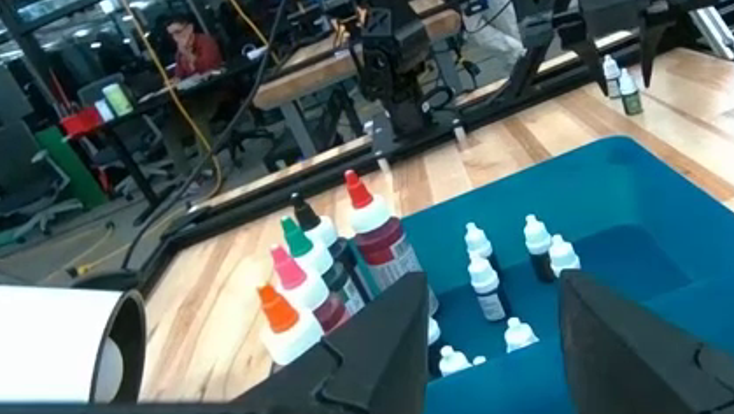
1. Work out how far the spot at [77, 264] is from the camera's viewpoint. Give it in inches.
approximately 123.8 inches
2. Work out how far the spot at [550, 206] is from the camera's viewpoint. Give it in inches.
approximately 16.2 inches
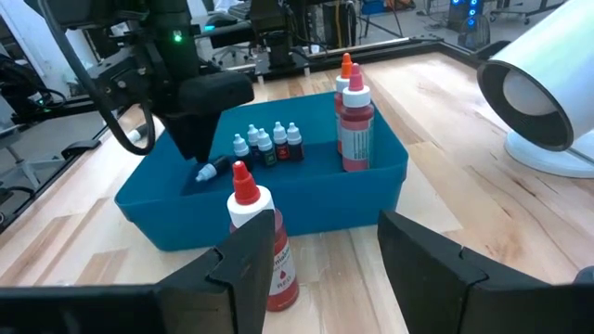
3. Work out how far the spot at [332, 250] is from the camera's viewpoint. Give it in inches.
approximately 10.4 inches
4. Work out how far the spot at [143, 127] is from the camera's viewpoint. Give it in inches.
approximately 21.0 inches
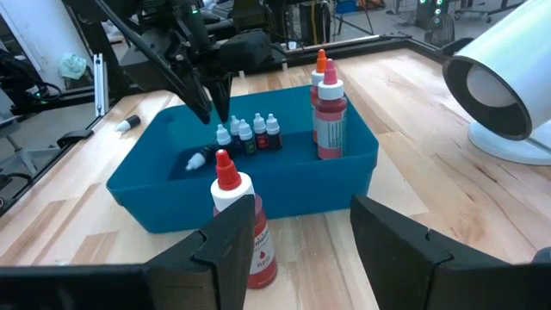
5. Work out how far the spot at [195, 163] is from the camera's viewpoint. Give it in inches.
approximately 14.7 inches
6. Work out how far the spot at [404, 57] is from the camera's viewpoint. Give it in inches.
approximately 25.7 inches
